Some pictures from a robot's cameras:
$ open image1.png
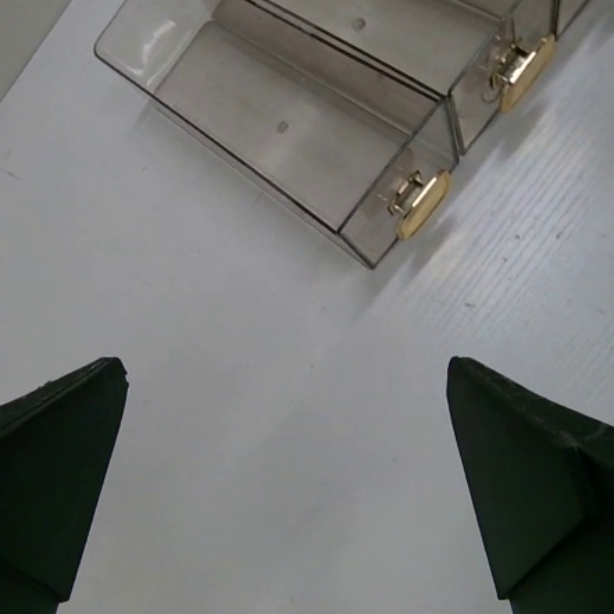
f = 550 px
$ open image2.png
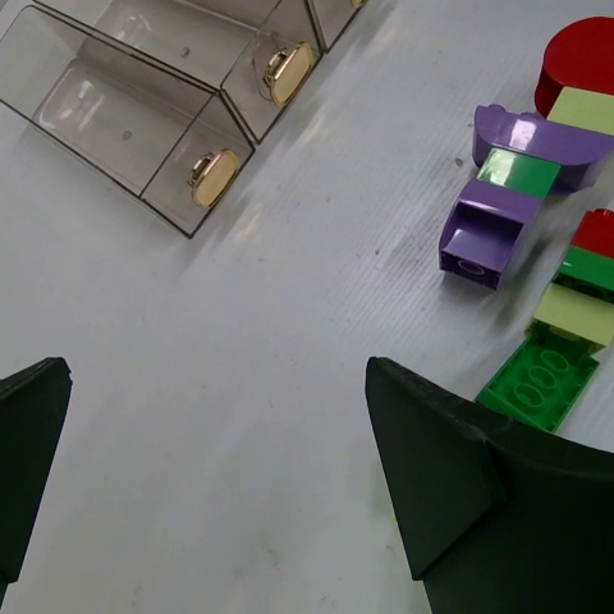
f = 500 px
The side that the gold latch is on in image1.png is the right.
